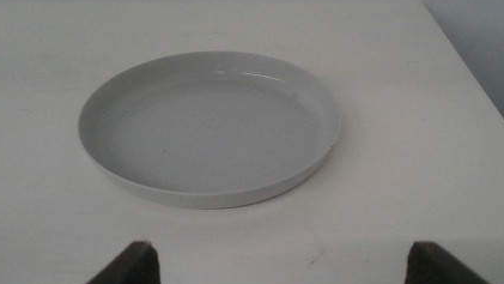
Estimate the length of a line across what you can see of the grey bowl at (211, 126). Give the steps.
Actual size ≈ 18.2 cm
Opposite edges: (79, 130), (340, 130)
Size in pixels = 340 − 79 = 261 px
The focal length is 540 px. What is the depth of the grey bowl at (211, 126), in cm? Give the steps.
Distance = focal length × actual size / size in pixels = 540 × 18.2 / 261 = 37.7 cm
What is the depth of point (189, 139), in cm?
39.6
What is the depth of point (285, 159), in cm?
37.9
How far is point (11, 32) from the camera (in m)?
0.543
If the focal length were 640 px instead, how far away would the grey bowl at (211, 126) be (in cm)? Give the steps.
Distance = focal length × actual size / size in pixels = 640 × 18.2 / 261 = 44.6 cm
